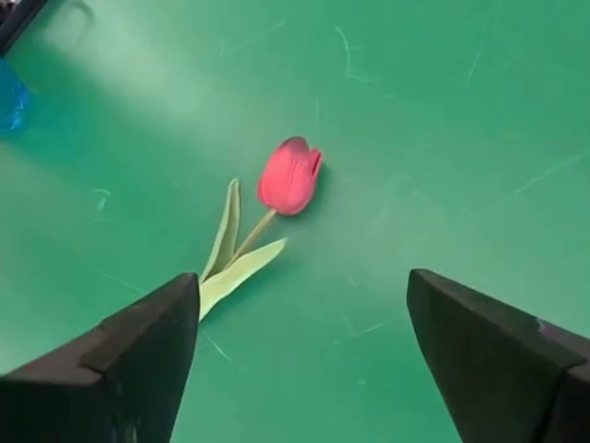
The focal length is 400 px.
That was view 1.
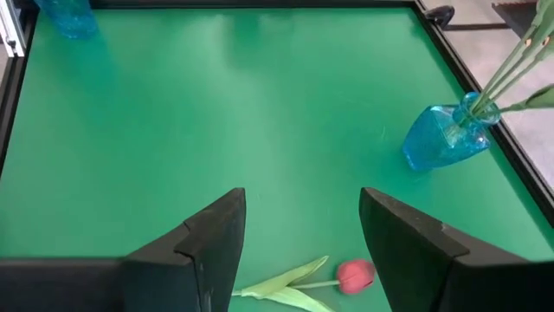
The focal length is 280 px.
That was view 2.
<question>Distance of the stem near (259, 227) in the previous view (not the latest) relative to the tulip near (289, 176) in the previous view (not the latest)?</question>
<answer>Approx. 4.2 cm</answer>
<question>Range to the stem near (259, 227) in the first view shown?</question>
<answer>Approx. 25.7 cm</answer>
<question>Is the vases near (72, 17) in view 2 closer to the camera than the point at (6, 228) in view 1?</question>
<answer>No</answer>
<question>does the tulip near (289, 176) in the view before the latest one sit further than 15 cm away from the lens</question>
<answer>Yes</answer>
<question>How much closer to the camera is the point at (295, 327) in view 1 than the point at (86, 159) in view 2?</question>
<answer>11.0 cm</answer>
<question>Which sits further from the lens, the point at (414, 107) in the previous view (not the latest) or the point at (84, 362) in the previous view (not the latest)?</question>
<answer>The point at (414, 107) in the previous view (not the latest)</answer>
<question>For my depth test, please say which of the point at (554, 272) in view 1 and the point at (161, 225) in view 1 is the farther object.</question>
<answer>The point at (161, 225) in view 1</answer>
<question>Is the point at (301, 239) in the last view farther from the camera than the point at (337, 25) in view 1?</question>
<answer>Yes</answer>
